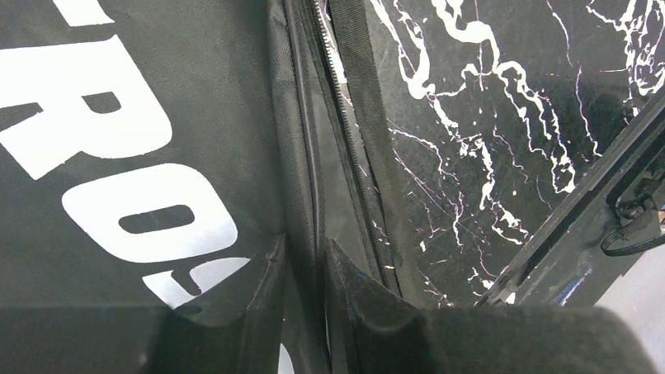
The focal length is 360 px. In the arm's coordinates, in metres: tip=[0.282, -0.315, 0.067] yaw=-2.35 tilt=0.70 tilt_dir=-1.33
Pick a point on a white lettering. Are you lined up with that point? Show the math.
White lettering: pixel (46, 76)
Spot straight below the gripper: (273, 215)
Gap right in the picture ≈ -0.088 m
Gap up in the picture ≈ 0.066 m
Picture right, in the arm's axes = (cos(yaw), sin(yaw)) = (cos(-2.35), sin(-2.35)) = (-0.703, -0.711)
Picture up, in the arm's axes = (-sin(yaw), cos(yaw)) = (0.711, -0.703)
Move = gap right × picture right + gap up × picture up = -0.088 × (-0.703, -0.711) + 0.066 × (0.711, -0.703) = (0.109, 0.016) m
New position = tip + move = (0.282, -0.315) + (0.109, 0.016) = (0.391, -0.299) m
Length of the move = √(0.109² + 0.016²) = 0.110 m
Lined up (within 0.02 m)? 0.110 ≥ 0.02, so no
